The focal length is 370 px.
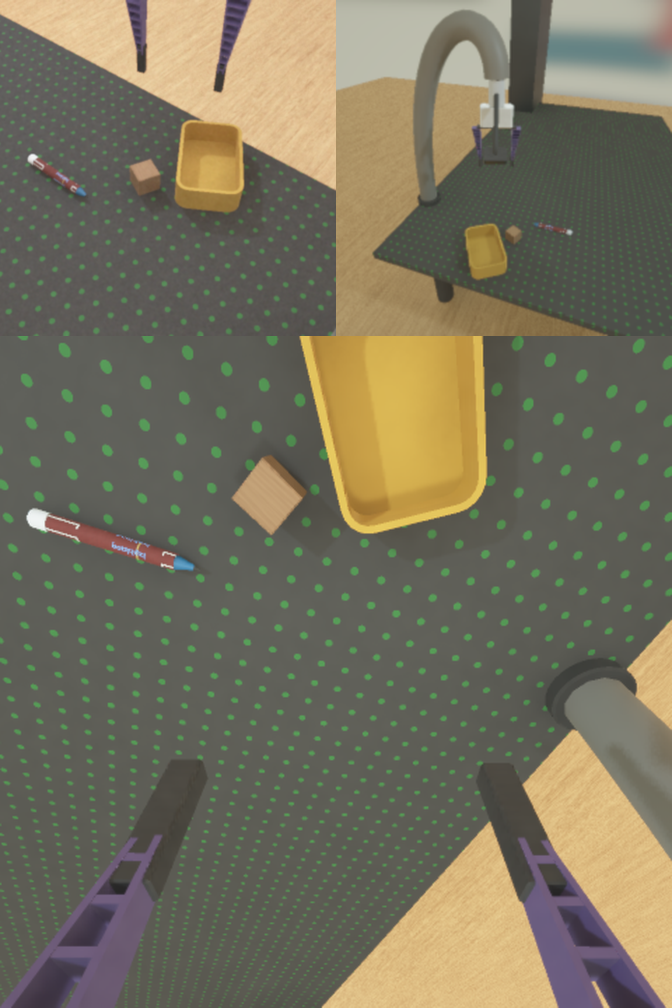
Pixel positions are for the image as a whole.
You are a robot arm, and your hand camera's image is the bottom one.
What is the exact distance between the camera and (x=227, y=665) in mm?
406

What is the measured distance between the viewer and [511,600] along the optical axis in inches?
13.87

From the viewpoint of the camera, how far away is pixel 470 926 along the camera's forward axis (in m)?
2.19

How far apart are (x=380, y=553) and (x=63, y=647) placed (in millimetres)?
344

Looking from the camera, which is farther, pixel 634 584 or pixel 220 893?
pixel 220 893

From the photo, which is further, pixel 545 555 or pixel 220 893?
pixel 220 893

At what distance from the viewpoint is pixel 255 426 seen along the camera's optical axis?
0.931 feet

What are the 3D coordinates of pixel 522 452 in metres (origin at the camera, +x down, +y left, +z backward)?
(-0.175, -0.150, -0.285)

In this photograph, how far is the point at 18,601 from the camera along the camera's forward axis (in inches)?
14.66

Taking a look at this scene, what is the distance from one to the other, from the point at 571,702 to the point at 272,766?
368mm

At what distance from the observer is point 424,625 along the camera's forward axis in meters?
0.37

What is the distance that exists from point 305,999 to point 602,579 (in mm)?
1205

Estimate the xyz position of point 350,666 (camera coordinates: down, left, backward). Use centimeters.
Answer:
(-0.6, -1.7, -40.2)

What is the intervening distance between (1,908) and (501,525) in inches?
41.52

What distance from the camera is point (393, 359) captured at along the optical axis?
0.26 m

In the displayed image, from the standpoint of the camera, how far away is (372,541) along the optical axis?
1.075 feet
